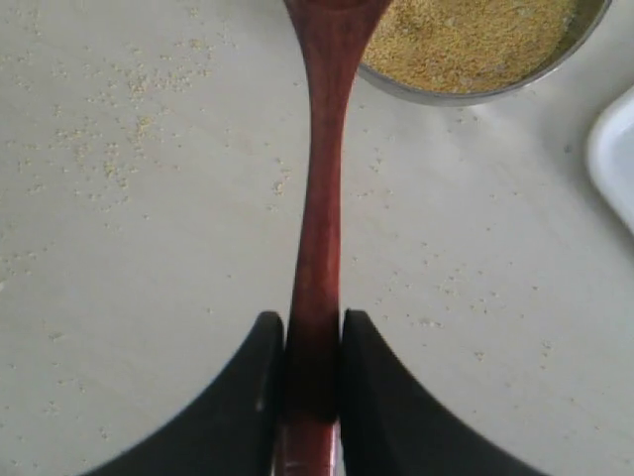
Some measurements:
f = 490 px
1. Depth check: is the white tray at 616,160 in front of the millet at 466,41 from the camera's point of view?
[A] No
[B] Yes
A
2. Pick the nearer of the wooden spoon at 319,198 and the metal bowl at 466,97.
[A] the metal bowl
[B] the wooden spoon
B
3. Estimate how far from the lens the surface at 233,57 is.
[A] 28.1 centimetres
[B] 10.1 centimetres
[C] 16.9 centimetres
A
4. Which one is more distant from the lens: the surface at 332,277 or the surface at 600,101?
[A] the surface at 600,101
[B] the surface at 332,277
A
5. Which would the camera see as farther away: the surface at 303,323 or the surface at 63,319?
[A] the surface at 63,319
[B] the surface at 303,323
A
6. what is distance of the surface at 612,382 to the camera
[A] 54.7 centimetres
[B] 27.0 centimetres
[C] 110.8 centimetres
B
